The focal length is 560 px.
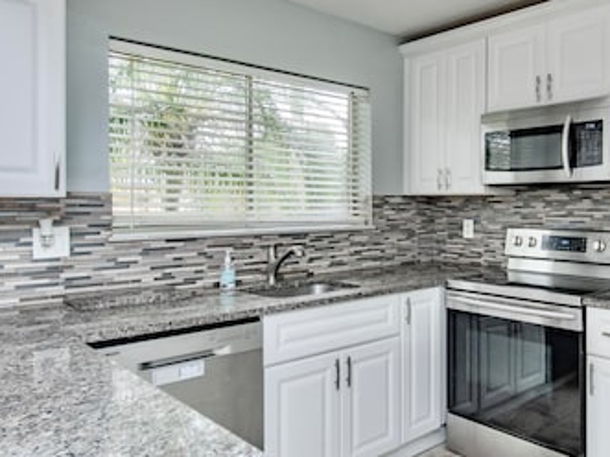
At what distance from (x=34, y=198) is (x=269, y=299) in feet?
3.15

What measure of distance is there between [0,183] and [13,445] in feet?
4.06

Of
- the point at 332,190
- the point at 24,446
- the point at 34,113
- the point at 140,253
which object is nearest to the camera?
the point at 24,446

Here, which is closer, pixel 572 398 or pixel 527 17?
pixel 572 398

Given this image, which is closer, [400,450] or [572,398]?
[572,398]

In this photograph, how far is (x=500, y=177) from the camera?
9.48ft

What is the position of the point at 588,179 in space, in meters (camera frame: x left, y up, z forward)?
(-1.35, 0.23, 2.49)

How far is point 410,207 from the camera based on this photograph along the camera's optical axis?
3647 mm

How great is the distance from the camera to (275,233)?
9.94 feet

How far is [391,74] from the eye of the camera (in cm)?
351

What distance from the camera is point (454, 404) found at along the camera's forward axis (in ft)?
9.54

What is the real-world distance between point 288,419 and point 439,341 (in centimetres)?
95

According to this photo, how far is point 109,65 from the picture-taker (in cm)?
255

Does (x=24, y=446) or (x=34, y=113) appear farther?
(x=34, y=113)

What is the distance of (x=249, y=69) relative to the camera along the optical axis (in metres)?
2.95

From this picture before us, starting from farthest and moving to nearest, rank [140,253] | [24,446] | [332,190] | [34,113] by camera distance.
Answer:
[332,190]
[140,253]
[34,113]
[24,446]

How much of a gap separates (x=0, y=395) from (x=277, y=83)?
6.98ft

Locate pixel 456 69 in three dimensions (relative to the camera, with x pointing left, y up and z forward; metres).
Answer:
(-0.90, 0.95, 3.20)

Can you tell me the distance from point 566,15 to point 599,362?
5.46 feet

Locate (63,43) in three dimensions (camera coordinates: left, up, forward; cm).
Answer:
(84, 66, 213)

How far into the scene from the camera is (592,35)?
2488 millimetres

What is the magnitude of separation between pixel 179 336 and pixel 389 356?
1.08 meters

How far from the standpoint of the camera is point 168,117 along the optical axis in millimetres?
2712
